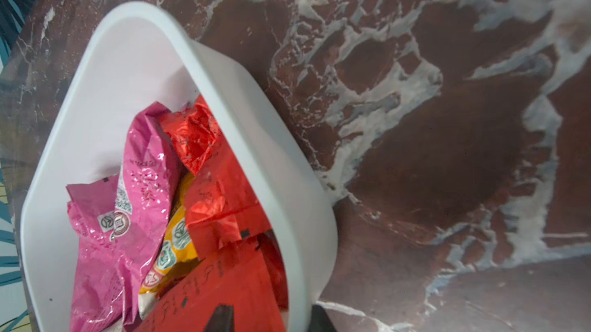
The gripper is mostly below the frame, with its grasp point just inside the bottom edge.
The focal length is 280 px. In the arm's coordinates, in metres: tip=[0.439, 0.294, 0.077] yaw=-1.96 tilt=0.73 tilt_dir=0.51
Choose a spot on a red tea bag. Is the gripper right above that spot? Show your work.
Red tea bag: at (230, 280)
Spot straight below the gripper: (322, 272)
Error right in the picture ≈ -0.027 m
Error up in the picture ≈ 0.002 m
Picture right, in the arm's axes = (cos(yaw), sin(yaw)) = (cos(-1.96), sin(-1.96)) = (-0.379, -0.925)
Picture up, in the arm's axes = (-sin(yaw), cos(yaw)) = (0.925, -0.379)
Move = error right × picture right + error up × picture up = -0.027 × (-0.379, -0.925) + 0.002 × (0.925, -0.379) = (0.012, 0.024) m
Target = tip + move = (0.439, 0.294) + (0.012, 0.024) = (0.451, 0.318) m
Distance to move = √(0.012² + 0.024²) = 0.027 m
Lined up (within 0.02 m)? 0.027 ≥ 0.02, so no
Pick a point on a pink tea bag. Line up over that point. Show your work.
Pink tea bag: at (148, 177)
Spot straight below the gripper: (322, 272)
Error right in the picture ≈ -0.082 m
Error up in the picture ≈ 0.040 m
Picture right, in the arm's axes = (cos(yaw), sin(yaw)) = (cos(-1.96), sin(-1.96)) = (-0.379, -0.925)
Picture up, in the arm's axes = (-sin(yaw), cos(yaw)) = (0.925, -0.379)
Move = error right × picture right + error up × picture up = -0.082 × (-0.379, -0.925) + 0.040 × (0.925, -0.379) = (0.068, 0.061) m
Target = tip + move = (0.439, 0.294) + (0.068, 0.061) = (0.507, 0.355) m
Distance to move = √(0.068² + 0.061²) = 0.091 m
Lined up before the move (within 0.02 m)? 0.091 ≥ 0.02, so no
